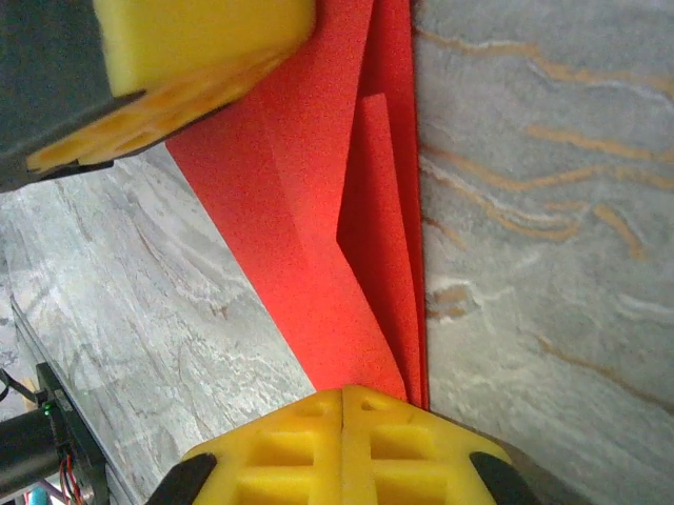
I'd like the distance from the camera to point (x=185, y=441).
18.4 centimeters
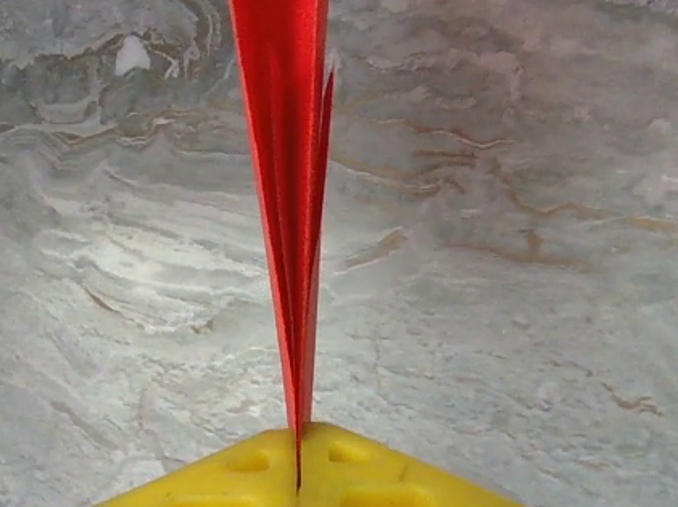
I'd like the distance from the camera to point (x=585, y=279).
19.3 centimeters
